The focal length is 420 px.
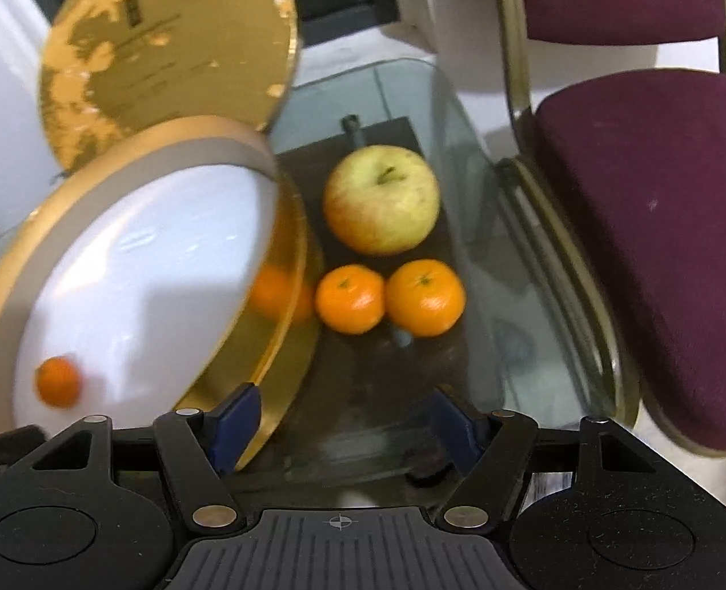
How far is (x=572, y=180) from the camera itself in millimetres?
321

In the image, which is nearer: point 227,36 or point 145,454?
point 145,454

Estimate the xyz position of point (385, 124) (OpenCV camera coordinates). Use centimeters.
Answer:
(2.6, -19.2, 45.6)

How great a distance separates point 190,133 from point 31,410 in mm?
315

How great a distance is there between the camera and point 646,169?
29.5 centimetres

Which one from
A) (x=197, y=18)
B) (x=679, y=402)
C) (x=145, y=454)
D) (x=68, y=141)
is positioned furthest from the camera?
(x=68, y=141)

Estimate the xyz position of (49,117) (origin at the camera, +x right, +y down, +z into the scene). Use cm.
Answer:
(-40.4, -23.2, 41.0)

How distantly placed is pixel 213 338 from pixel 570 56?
0.509 m

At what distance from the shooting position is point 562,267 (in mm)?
317

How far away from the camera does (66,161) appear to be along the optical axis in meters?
0.427

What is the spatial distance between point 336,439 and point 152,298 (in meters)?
0.196

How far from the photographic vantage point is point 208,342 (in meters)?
0.291

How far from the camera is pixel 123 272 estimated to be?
1.189ft

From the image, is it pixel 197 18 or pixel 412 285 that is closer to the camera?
pixel 412 285

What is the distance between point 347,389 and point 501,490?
0.223 metres

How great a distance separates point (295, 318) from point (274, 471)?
0.345 feet

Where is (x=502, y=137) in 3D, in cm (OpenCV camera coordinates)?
(20.7, -23.1, 57.9)

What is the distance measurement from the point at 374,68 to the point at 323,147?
15.0cm

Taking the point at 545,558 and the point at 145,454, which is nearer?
the point at 545,558

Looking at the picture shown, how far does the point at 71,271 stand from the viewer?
0.393m

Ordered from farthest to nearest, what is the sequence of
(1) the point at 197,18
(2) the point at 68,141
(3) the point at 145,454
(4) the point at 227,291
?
(2) the point at 68,141 > (1) the point at 197,18 > (4) the point at 227,291 > (3) the point at 145,454

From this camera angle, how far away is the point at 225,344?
0.204m

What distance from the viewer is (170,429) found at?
8.3cm
